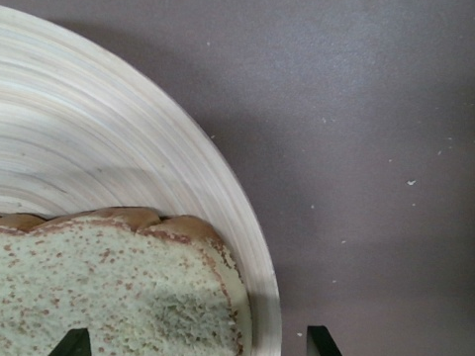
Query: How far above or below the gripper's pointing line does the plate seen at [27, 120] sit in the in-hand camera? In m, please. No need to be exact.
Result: 0.09 up
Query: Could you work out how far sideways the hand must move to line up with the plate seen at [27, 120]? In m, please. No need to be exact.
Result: 0.08 left
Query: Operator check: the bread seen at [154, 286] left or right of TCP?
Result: left
